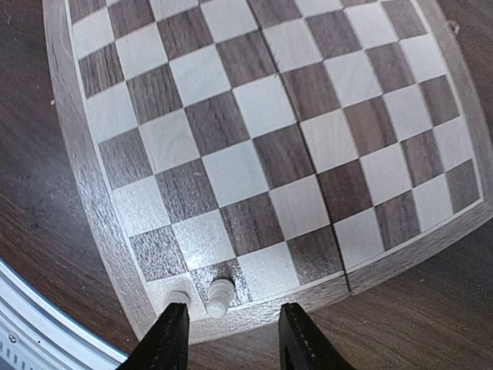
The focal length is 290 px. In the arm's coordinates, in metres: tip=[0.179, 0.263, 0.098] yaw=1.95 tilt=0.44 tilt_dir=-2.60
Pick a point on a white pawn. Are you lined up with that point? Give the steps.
White pawn: pixel (221, 289)
Spot straight below the gripper: (241, 261)
Offset right in the picture ≈ -0.012 m
Offset up in the picture ≈ -0.016 m
Picture right, in the arm's axes = (cos(yaw), sin(yaw)) = (cos(1.95), sin(1.95)) = (-0.370, 0.929)
Picture up, in the arm's axes = (-sin(yaw), cos(yaw)) = (-0.929, -0.370)
Move = offset right * picture right + offset up * picture up = -0.012 * (-0.370, 0.929) + (-0.016) * (-0.929, -0.370) = (0.019, -0.005) m
Goal = tip + move = (0.179, 0.263) + (0.019, -0.005) = (0.198, 0.258) m
Length of the move = sqrt(0.019^2 + (-0.005)^2) = 0.01965 m
Lined up (within 0.02 m)? 0.01965 < 0.02, so yes
